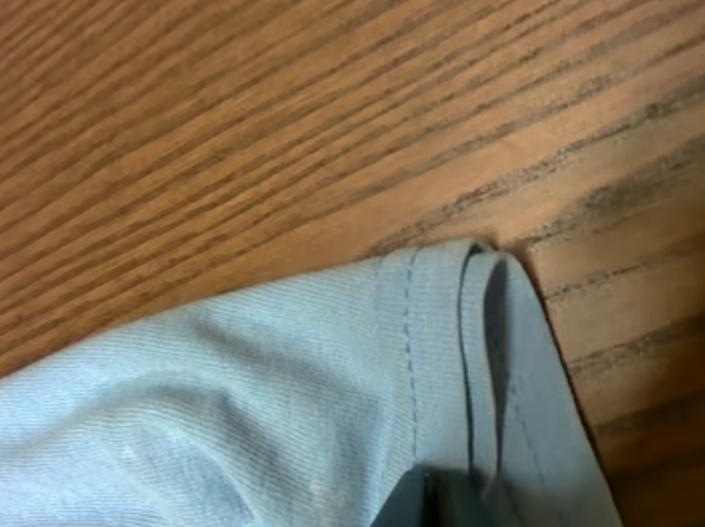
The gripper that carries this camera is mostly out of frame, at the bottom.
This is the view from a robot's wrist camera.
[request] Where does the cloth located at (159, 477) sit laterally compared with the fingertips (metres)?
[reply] Left: 0.054 meters
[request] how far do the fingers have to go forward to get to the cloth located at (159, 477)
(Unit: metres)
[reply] 0.018 meters
